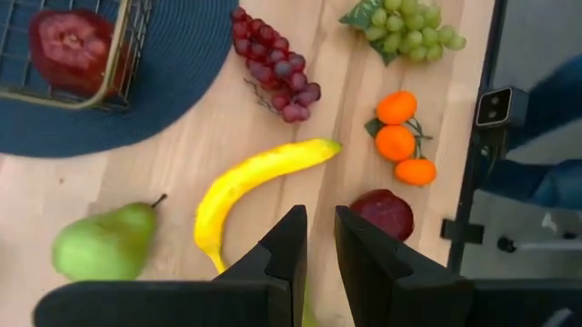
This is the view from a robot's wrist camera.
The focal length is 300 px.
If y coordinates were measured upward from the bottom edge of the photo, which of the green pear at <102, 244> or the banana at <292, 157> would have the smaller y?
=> the green pear
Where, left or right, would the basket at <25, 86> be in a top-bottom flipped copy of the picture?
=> left
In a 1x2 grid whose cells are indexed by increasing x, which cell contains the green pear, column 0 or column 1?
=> column 0
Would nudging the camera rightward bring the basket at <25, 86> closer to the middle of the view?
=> no
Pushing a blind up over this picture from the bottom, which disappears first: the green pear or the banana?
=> the green pear
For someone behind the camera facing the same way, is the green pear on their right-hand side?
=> no
